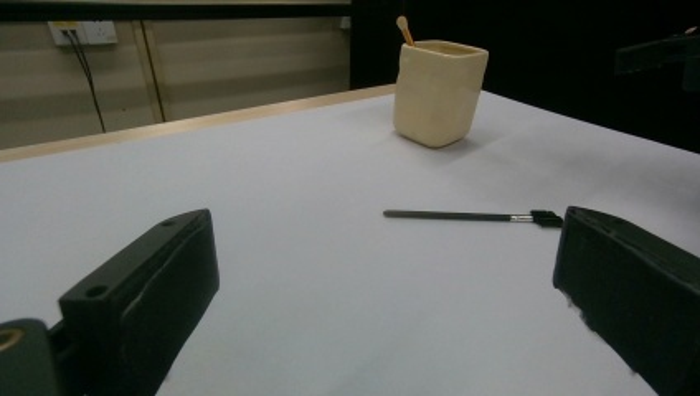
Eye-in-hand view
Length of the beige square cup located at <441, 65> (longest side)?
Around 13.7 centimeters, longest side.
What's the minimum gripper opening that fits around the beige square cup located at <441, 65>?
I'd put it at 9.6 centimeters.
